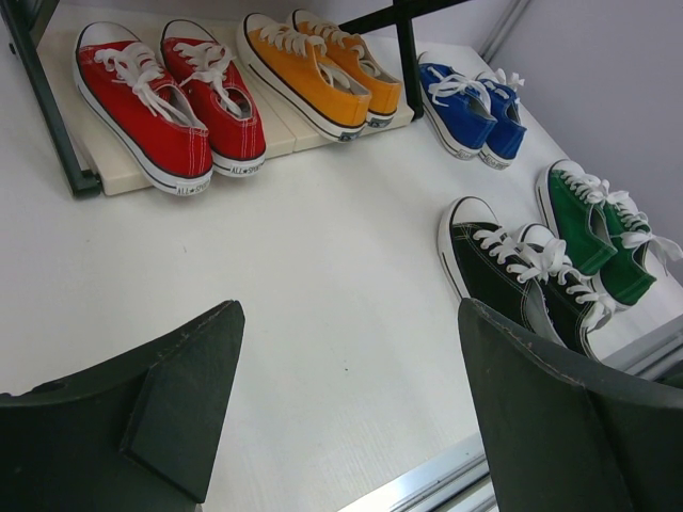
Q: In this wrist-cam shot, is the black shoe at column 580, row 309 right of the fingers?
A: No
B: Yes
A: B: Yes
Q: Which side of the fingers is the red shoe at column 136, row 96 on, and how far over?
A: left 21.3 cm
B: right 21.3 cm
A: A: left 21.3 cm
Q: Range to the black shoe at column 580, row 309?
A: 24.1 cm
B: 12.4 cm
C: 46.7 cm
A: C: 46.7 cm
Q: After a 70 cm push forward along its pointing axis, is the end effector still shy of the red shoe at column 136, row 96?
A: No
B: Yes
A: A: No
